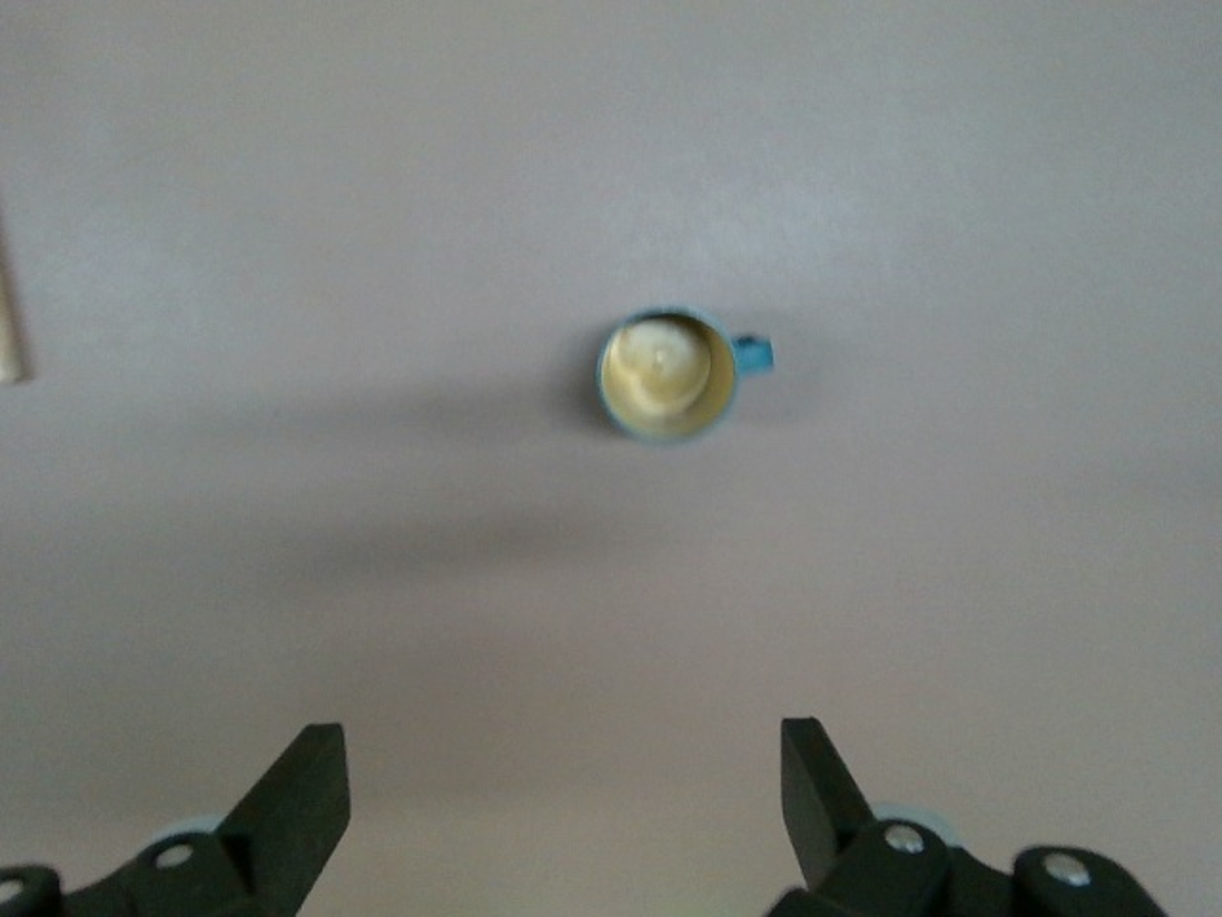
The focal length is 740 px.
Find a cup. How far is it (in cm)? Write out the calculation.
Position in the image: (673, 367)
Opposite edges: (617, 425), (718, 323)
Span in pixels = sqrt((718 - 617)^2 + (425 - 323)^2) = 144 px
True span: about 10.0 cm
Depth = focal length * true span / span in pixels = 740 * 10.0 / 144 = 51.4 cm
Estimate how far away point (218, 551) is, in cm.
56.5
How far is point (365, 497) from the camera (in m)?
0.555
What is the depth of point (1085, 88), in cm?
48.9
